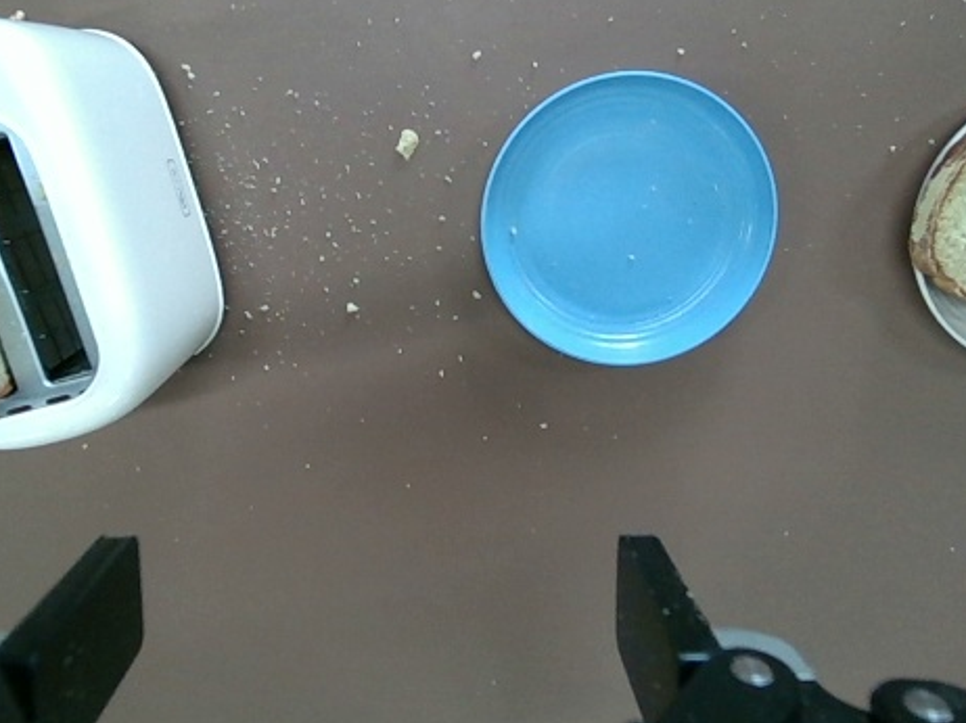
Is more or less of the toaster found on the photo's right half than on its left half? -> less
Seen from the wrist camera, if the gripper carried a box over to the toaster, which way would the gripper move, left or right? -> left
